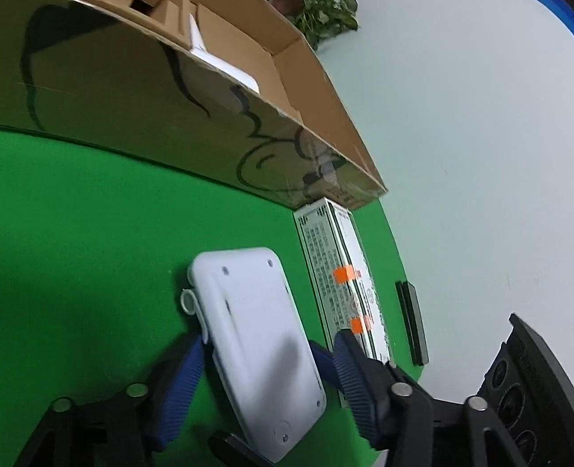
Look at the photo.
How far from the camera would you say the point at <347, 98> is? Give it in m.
That's 0.834 m.
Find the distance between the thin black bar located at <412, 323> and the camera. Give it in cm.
I'd say 47.1 cm.
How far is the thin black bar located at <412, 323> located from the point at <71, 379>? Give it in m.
About 0.531 m, straight-line.
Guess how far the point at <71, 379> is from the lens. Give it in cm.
Around 6.7 cm.
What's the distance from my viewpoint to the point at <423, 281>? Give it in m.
Roughly 0.645 m.
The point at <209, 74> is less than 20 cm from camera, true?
Yes.
